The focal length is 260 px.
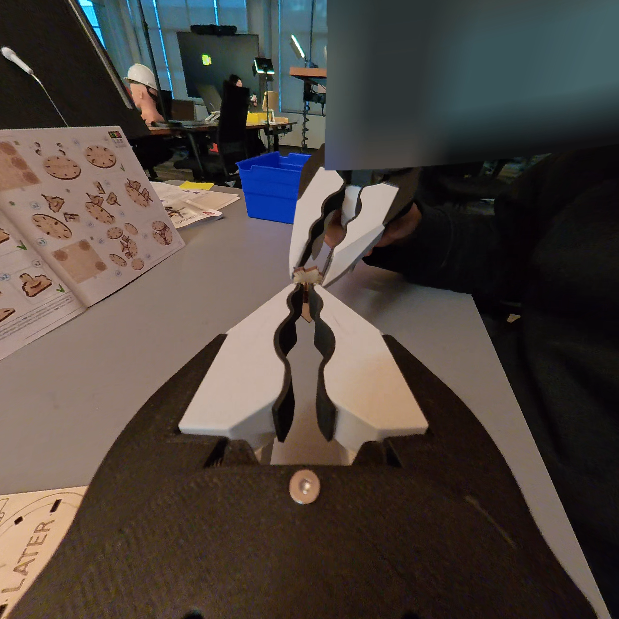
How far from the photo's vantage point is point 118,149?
13.35 inches

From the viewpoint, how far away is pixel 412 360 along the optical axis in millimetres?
84

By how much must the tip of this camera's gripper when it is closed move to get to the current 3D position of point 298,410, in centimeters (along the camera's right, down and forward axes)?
(-0.9, 9.5, 5.6)

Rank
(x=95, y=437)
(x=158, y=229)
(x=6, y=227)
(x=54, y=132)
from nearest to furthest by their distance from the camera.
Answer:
1. (x=95, y=437)
2. (x=6, y=227)
3. (x=54, y=132)
4. (x=158, y=229)

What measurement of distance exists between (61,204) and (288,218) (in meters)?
0.345

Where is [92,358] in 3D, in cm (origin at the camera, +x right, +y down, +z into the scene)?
(-19.8, 4.5, 23.6)

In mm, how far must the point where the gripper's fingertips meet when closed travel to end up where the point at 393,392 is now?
91

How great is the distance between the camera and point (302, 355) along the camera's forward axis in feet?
0.840

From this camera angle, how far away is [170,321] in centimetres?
28.3

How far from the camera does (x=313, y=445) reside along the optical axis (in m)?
0.188

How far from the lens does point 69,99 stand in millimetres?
309

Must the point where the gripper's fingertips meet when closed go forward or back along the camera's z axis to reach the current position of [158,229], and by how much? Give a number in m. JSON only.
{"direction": "forward", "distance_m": 0.233}

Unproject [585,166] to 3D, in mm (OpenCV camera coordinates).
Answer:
(262, -136, 246)

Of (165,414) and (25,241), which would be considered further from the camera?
(25,241)

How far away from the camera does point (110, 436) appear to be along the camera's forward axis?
0.183m

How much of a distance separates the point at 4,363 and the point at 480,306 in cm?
53.5

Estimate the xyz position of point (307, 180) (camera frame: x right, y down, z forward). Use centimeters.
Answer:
(-0.2, -10.2, 20.6)

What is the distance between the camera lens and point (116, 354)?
24.2cm

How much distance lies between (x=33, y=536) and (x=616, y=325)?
0.402 meters

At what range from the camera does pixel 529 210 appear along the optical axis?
1.033 ft

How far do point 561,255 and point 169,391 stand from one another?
1.100ft

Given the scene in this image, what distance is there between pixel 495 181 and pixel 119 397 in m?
2.632

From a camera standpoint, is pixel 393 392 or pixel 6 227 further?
pixel 6 227

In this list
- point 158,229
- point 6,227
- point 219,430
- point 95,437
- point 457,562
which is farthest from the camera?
point 158,229

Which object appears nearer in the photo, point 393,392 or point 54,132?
point 393,392

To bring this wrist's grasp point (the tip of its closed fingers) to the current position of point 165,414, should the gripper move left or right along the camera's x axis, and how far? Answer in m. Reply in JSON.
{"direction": "left", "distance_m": 0.037}

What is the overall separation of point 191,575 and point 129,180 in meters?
0.439
